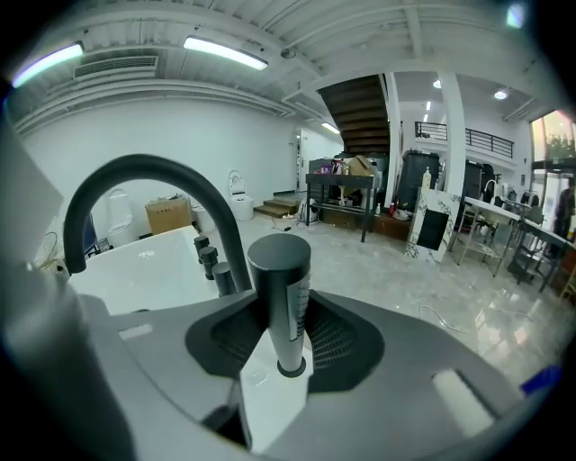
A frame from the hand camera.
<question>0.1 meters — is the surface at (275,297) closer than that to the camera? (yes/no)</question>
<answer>yes</answer>
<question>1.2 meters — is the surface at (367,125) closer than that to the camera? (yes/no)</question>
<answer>no</answer>
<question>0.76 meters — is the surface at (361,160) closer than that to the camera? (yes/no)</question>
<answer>no</answer>
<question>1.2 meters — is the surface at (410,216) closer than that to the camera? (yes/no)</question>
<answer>no</answer>
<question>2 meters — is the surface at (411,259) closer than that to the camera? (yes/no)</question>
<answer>yes</answer>
